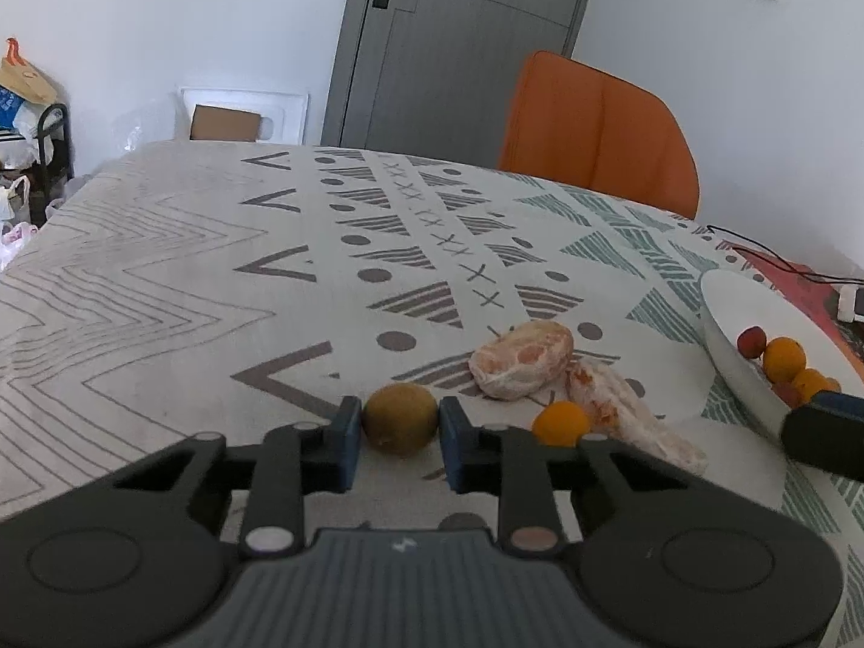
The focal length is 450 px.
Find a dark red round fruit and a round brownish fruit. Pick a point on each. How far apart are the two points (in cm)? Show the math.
Dark red round fruit: at (752, 343), depth ≈ 26.0 cm
Round brownish fruit: at (398, 421), depth ≈ 14.3 cm
Offset in the image plane ≈ 26.0 cm
Depth offset = 26.0 - 14.3 = 11.7 cm
Straight-line distance = sqrt(offset in the image plane^2 + depth offset^2) = sqrt(26.0^2 + 11.7^2) = 28.5 cm
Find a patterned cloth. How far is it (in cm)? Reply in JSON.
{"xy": [226, 287], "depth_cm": 21.5}
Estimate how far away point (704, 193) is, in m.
0.98
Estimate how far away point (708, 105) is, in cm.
93.1
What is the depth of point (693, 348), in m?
0.27
